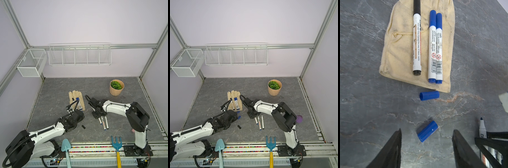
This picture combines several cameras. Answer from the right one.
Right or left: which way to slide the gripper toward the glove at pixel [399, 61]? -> left
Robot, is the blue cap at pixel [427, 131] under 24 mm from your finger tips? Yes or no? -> no
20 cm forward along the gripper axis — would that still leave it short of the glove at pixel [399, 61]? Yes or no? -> no
